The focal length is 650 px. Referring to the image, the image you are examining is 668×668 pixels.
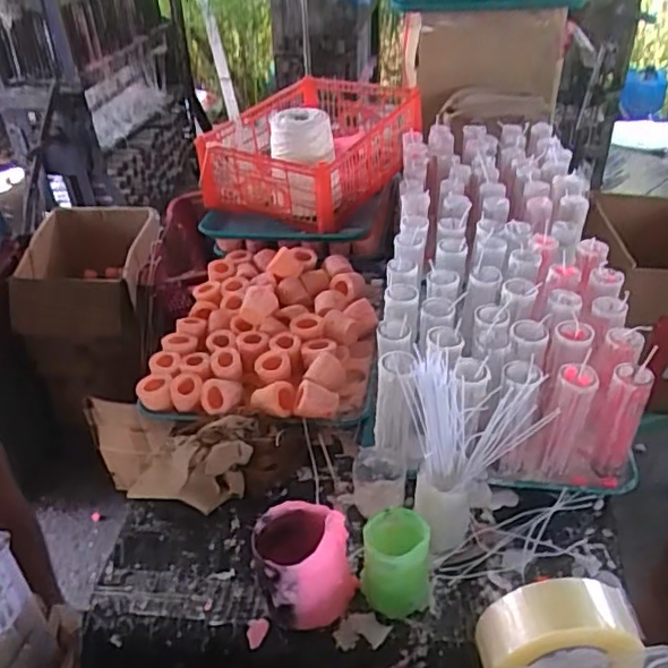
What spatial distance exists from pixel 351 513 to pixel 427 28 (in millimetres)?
1339

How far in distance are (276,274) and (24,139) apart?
146.9cm

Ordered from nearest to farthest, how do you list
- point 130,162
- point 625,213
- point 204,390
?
point 204,390, point 625,213, point 130,162

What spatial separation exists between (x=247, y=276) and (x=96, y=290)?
1.908 feet

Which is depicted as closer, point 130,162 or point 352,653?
point 352,653

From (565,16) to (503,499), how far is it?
1315mm

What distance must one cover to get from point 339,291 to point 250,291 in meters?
0.158

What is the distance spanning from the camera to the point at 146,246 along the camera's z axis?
1.694m

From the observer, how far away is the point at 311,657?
66.1 cm

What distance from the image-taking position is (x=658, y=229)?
1.554 meters

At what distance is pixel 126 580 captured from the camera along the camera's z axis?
0.726 meters

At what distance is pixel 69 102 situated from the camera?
2.103 metres

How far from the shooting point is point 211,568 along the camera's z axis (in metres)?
0.732

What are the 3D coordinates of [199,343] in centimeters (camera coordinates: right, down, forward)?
(-20.4, 1.5, 99.1)

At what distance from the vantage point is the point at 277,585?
2.060 ft

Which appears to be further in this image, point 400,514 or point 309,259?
point 309,259

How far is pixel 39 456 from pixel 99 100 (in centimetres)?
151.8

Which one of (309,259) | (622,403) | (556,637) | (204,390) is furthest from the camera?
(309,259)

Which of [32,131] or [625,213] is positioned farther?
[32,131]

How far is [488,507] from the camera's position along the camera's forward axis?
2.555 ft

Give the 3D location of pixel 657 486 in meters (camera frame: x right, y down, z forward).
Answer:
(0.833, 0.392, 1.681)

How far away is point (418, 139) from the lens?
1399 millimetres

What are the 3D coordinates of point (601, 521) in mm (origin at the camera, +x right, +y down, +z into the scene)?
(316, 221, 769)
